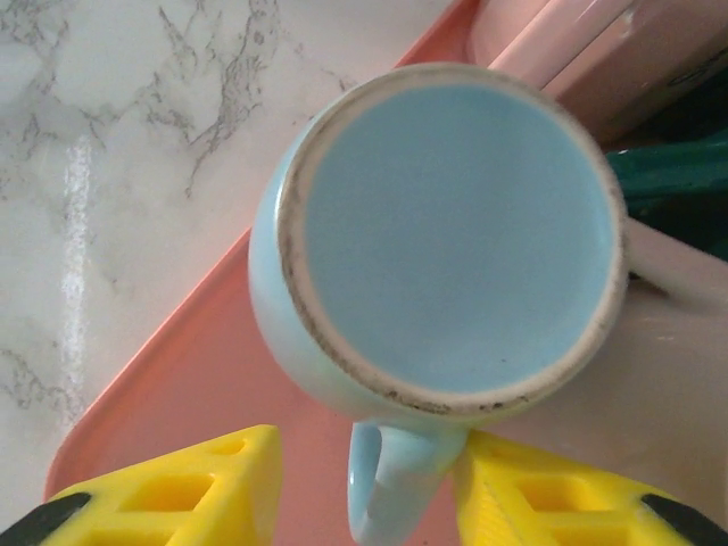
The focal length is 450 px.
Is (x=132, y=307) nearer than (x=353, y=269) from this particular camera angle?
No

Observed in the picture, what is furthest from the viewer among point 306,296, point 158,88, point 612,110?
point 158,88

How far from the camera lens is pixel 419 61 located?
7.14 inches

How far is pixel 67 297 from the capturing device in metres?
0.16

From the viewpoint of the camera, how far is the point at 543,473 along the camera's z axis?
0.230 feet

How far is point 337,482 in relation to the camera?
162 mm

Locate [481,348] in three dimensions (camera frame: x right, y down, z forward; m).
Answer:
(0.018, 0.011, 0.068)

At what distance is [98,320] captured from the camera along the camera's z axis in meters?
0.16

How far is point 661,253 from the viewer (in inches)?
4.17

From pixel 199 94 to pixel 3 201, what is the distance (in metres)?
0.08

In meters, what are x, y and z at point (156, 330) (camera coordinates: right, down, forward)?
(-0.072, 0.019, 0.155)

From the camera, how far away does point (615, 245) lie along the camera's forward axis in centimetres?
7.3

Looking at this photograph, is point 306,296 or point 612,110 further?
point 612,110

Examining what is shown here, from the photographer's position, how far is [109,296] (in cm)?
16.5

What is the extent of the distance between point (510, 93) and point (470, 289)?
3.4 cm

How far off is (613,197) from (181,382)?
5.78 inches

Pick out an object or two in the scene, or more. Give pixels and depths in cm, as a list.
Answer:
- white marble-patterned bench [104,114]: 17.3 cm
- flat pink plastic tray [149,388]: 15.8 cm
- light blue ceramic mug [455,239]: 7.1 cm

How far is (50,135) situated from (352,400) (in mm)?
171
